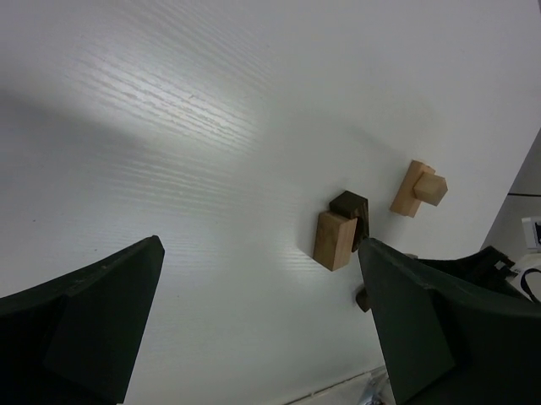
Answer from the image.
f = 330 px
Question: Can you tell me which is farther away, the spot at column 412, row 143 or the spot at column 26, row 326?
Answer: The spot at column 412, row 143 is the farther one.

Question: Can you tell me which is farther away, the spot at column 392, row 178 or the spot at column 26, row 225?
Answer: The spot at column 392, row 178 is the farther one.

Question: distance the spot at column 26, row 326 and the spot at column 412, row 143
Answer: ~43.8 centimetres

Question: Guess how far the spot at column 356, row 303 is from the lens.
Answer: I'd say 48.9 centimetres.

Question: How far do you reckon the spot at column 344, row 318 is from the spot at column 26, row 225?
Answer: Estimated: 41.3 centimetres.

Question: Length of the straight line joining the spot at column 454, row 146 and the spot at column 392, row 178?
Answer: About 16.5 centimetres, straight-line.

